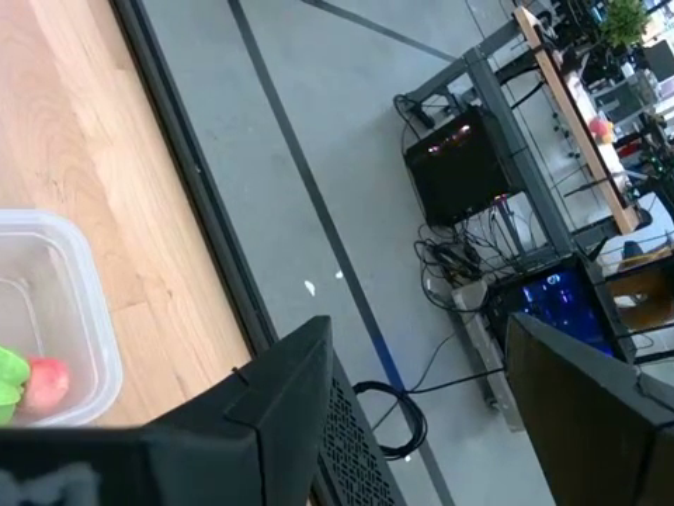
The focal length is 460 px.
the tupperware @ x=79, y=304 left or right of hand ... Left.
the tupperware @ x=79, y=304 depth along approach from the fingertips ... 13.6 cm.
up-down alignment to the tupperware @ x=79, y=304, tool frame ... 6.1 cm down.
